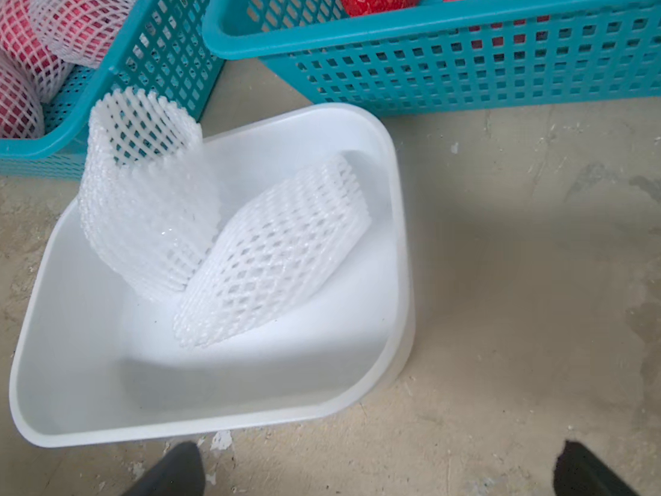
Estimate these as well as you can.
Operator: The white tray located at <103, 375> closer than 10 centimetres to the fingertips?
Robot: No.
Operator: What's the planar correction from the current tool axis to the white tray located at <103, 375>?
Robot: Left 19.1 centimetres / down 11.9 centimetres.
